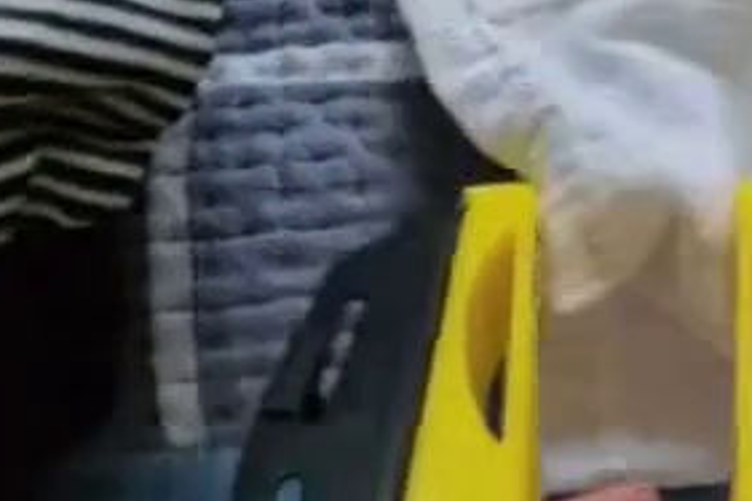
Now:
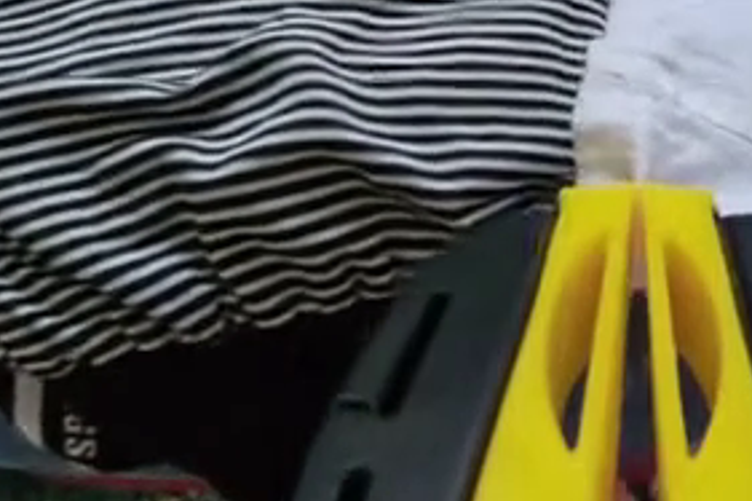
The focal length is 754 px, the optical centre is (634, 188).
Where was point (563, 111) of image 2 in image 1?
out of view
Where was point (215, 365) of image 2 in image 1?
out of view
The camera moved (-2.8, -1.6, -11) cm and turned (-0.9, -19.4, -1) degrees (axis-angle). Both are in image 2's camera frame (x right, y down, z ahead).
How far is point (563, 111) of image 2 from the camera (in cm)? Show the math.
Match in image 1: out of view, so can't triangulate
Depth: about 24.4 cm
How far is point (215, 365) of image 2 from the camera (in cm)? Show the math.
Match in image 1: out of view, so can't triangulate
Depth: about 21.3 cm
